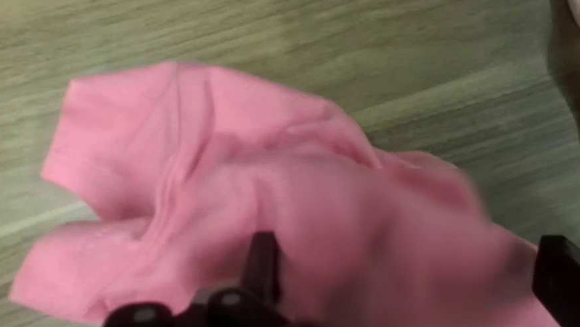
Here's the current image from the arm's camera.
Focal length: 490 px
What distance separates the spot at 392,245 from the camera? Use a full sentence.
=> In camera coordinates, the spot at 392,245 has a depth of 15.9 cm.
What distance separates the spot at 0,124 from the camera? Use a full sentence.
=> In camera coordinates, the spot at 0,124 has a depth of 21.2 cm.
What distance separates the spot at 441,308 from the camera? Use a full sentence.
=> In camera coordinates, the spot at 441,308 has a depth of 15.9 cm.
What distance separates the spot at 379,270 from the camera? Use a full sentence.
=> In camera coordinates, the spot at 379,270 has a depth of 15.8 cm.
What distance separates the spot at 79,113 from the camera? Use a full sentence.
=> In camera coordinates, the spot at 79,113 has a depth of 19.4 cm.
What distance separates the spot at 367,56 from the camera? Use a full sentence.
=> In camera coordinates, the spot at 367,56 has a depth of 21.0 cm.
